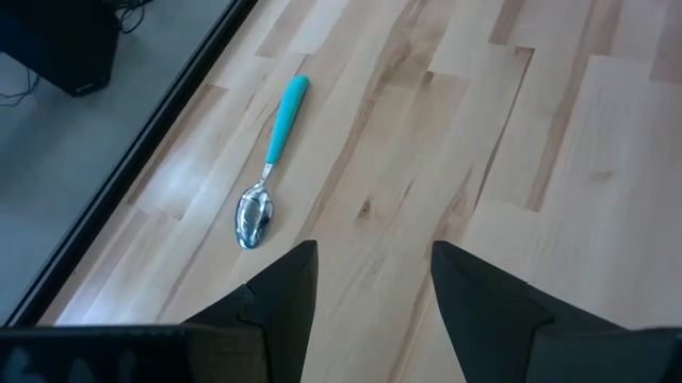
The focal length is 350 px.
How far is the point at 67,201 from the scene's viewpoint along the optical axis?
1767 mm

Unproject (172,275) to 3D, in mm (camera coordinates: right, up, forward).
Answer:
(-167, -78, 332)

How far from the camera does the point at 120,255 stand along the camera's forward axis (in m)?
0.362

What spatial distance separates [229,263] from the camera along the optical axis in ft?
1.044

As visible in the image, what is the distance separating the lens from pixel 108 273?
35.8 cm

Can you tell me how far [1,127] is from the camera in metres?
2.233

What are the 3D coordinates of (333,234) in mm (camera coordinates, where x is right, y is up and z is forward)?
(-10, -34, 298)

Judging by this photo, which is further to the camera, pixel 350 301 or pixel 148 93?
pixel 148 93

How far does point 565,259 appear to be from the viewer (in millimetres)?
238

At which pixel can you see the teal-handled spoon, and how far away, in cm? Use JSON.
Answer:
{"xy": [271, 154], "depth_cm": 34.2}

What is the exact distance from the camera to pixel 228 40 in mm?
451

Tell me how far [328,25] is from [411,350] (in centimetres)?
35.8

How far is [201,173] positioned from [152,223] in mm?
74

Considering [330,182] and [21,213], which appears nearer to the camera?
[330,182]

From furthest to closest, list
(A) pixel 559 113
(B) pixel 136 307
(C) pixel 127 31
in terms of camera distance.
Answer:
1. (C) pixel 127 31
2. (B) pixel 136 307
3. (A) pixel 559 113

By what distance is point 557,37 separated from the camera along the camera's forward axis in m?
0.309

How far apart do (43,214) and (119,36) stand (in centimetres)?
122.9

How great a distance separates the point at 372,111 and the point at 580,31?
0.197 m
